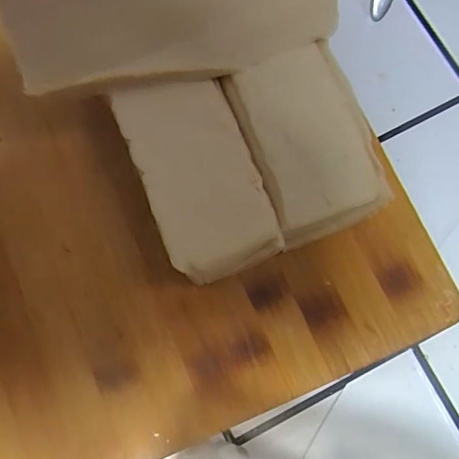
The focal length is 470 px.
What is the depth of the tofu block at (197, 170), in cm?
20.3
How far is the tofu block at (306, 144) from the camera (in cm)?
20.4
